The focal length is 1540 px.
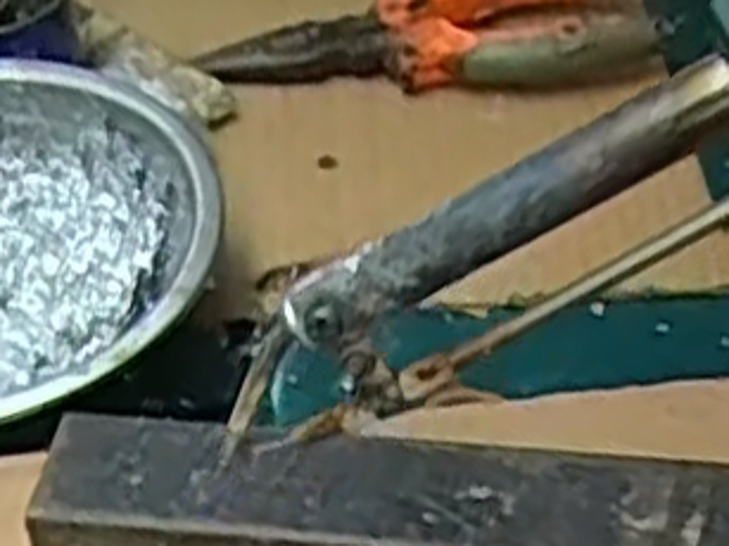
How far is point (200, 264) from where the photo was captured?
375mm

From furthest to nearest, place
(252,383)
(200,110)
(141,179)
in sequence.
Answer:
(200,110)
(141,179)
(252,383)

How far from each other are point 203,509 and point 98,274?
0.388 feet

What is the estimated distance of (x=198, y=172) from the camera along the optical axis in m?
0.402

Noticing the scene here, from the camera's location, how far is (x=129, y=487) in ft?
1.024

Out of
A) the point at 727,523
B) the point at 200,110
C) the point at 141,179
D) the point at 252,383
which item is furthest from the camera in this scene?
the point at 200,110

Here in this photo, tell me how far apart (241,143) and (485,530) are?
0.638 feet

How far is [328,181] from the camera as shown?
17.97 inches

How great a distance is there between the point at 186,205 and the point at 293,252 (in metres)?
0.043

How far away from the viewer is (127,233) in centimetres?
41.3

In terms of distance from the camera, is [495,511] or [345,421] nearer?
[345,421]

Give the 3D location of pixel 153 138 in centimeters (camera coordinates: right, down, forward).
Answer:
(-5.7, -3.6, 41.7)

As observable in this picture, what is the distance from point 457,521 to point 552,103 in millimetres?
211

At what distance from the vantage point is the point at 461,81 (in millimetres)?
482

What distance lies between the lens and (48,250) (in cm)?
41.4

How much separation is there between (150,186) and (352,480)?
13.4 centimetres

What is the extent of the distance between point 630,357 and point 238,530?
0.499 feet

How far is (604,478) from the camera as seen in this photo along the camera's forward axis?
0.311 metres

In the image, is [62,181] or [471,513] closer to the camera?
[471,513]

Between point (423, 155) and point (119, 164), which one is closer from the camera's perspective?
point (119, 164)

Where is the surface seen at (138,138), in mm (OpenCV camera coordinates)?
(-61, -36, 418)

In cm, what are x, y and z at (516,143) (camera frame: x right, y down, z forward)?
(4.9, -4.1, 48.9)

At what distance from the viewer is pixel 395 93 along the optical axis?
47.5cm
